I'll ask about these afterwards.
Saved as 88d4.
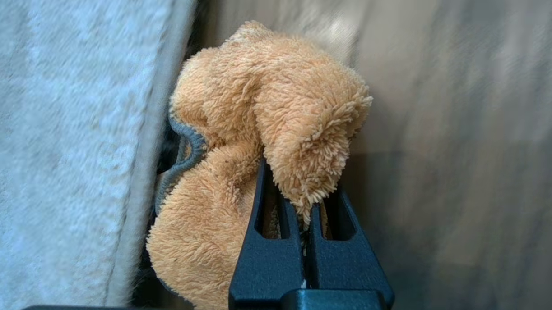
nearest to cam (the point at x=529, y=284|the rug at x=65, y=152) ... the point at x=529, y=284
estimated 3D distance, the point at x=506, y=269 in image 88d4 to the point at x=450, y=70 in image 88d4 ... 8.2 cm
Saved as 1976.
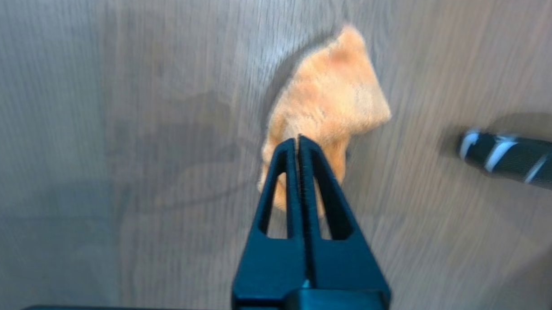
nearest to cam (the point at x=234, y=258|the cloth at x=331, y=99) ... the cloth at x=331, y=99
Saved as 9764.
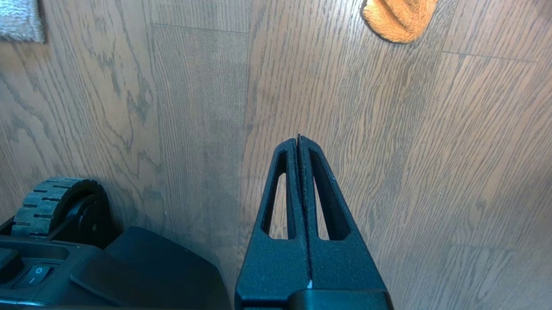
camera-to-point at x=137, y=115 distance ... 43.2 cm
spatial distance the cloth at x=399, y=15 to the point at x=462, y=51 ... 11.3 cm
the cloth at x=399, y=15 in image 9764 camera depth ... 33.3 cm
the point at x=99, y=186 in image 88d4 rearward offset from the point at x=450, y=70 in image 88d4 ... 7.0 cm
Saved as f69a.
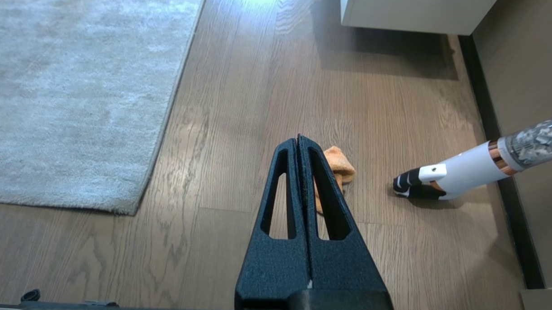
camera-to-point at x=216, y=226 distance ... 68.6 cm
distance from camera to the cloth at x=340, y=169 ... 70.4 cm
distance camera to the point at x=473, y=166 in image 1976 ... 35.5 cm
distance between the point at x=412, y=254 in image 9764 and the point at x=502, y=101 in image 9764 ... 29.3 cm
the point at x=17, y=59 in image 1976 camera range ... 22.1 cm
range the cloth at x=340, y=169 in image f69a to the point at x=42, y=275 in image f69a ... 71.2 cm
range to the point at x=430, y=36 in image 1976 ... 29.1 cm
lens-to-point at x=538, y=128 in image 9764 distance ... 42.2 cm
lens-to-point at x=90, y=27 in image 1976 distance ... 22.4 cm
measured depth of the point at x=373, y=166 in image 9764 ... 44.9 cm
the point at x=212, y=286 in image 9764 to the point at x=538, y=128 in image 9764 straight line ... 54.8 cm
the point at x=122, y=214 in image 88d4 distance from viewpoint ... 18.6 cm
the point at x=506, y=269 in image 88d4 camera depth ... 11.1 cm
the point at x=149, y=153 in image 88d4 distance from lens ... 18.8 cm
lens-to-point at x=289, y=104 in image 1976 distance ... 24.8 cm
